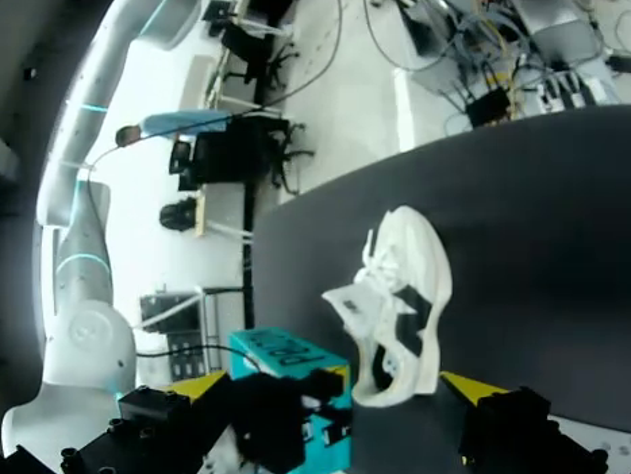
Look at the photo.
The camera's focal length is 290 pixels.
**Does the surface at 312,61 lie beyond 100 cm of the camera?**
yes

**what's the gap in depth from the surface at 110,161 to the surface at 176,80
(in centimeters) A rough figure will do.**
45 cm

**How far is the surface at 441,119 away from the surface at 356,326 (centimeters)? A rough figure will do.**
126 cm

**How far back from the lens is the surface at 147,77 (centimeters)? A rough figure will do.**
285 cm

